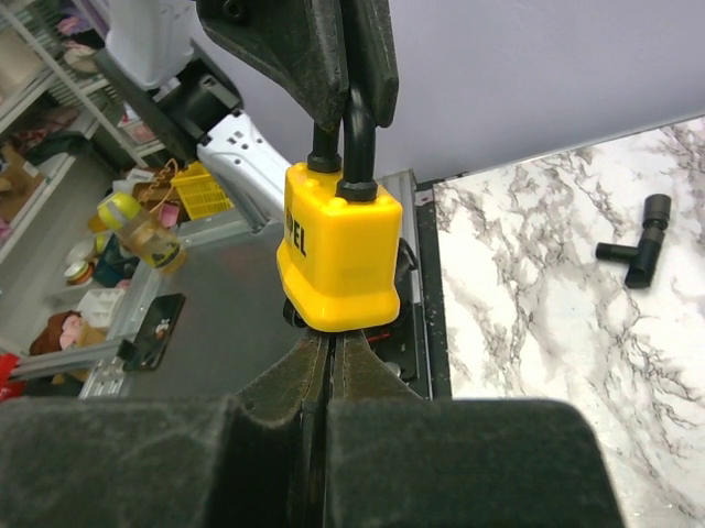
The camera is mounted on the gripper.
Q1. Depth estimate for the surface at <418, 161>, please.
A1. about 74.6 cm

Q2. the depth at the surface at <529, 182>?
A2. about 64.8 cm

Q3. Which is nearer to the camera, would you say: the surface at <274, 157> or the surface at <51, 237>?
A3. the surface at <274, 157>

Q4. How far from the camera would you say the surface at <446, 427> is?
A4. about 3.3 cm

Q5. The surface at <214, 68> and the surface at <483, 67>: distance?
A5. about 37.6 cm

Q6. camera to the surface at <483, 67> distance pls
A6. about 61.4 cm

